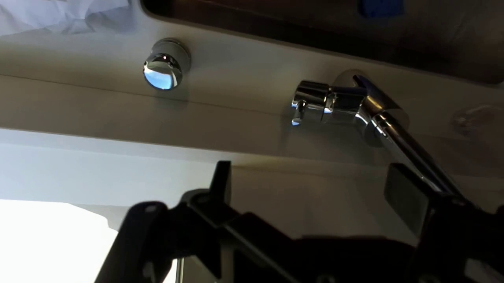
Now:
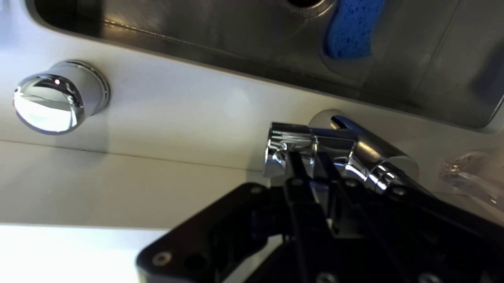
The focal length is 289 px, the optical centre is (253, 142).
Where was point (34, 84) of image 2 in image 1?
[153, 60]
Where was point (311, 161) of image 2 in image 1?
[329, 110]
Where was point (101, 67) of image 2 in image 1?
[185, 42]
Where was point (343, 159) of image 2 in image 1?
[353, 110]
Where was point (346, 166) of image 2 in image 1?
[356, 114]
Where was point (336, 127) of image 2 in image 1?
[355, 84]
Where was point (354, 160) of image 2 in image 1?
[361, 110]
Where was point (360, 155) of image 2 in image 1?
[367, 107]
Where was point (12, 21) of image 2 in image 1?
[132, 14]
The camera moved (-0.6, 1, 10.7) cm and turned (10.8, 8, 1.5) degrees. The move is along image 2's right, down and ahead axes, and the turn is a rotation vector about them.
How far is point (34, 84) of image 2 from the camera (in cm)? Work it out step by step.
Match in image 1: (153, 60)
Lens distortion: small
Without the rotation = (153, 60) rotated by (-10.8, -8, -1.5) degrees = (108, 117)
Parallax in x = 108 - 34 = 74 px
Pixels from centre = 108 - 253 = -145 px
Depth = (focal length * move right - pixels from centre * move ahead) / parallax = (289 * (-0.6) - (-145) * 10.7) / 74 = (-173.4 - (-1551.5)) / 74 = 1378.1 / 74 = 18.6 cm
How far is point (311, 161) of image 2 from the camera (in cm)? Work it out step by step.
Match in image 1: (329, 110)
Lens distortion: small
Without the rotation = (329, 110) rotated by (-10.8, -8, -1.5) degrees = (287, 163)
Parallax in x = 287 - 311 = -24 px
Pixels from centre = 287 - 253 = 34 px
Depth = (focal length * move right - pixels from centre * move ahead) / parallax = (289 * (-0.6) - 34 * 10.7) / (-24) = (-173.4 - 363.8) / (-24) = -537.2 / (-24) = 22.4 cm
